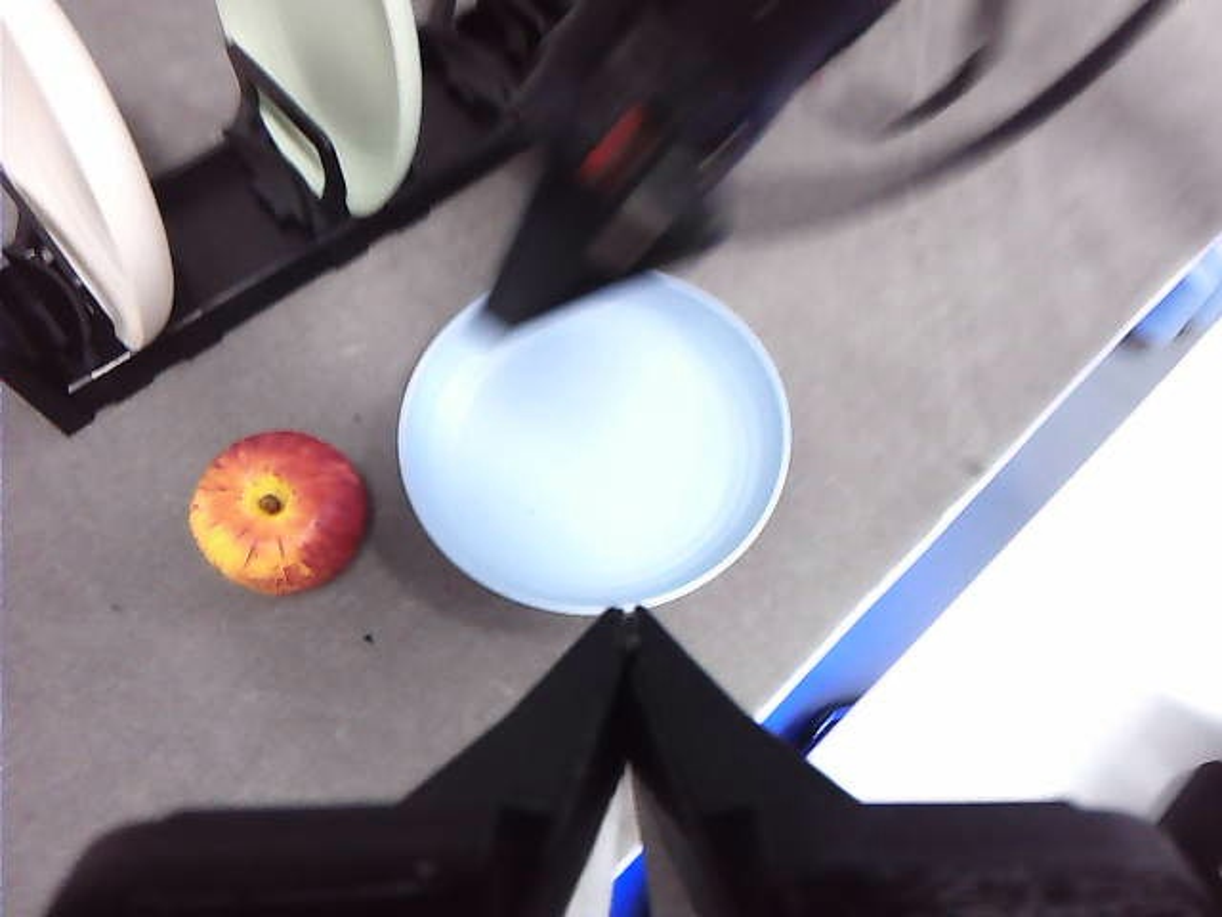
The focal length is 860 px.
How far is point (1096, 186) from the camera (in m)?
0.539
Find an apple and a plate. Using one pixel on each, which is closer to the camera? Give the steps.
Apple: pixel (277, 514), depth ≈ 38.1 cm
Plate: pixel (596, 449), depth ≈ 45.1 cm
Depths: 38.1 < 45.1
Answer: apple
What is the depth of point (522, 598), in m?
0.400
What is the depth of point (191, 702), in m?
0.400
